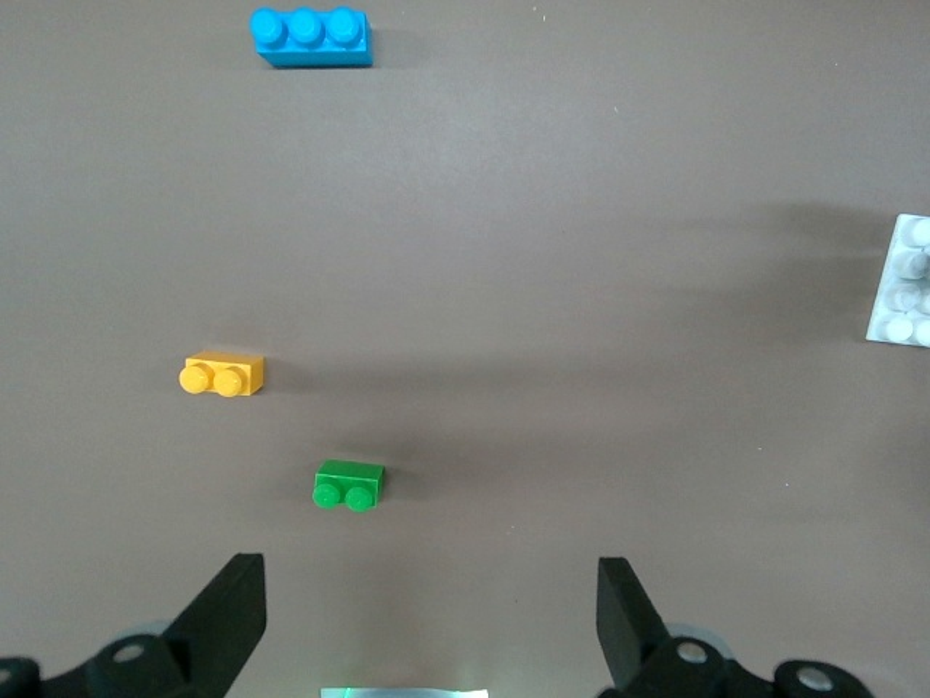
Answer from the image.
### How wide should I open the fingers to get around the green two-stud brick seen at x=346, y=483?
around 2.5 in

### Quick one: the blue three-stud brick seen at x=305, y=37 or the yellow block seen at x=211, y=371, which is farther out from the camera?
the yellow block

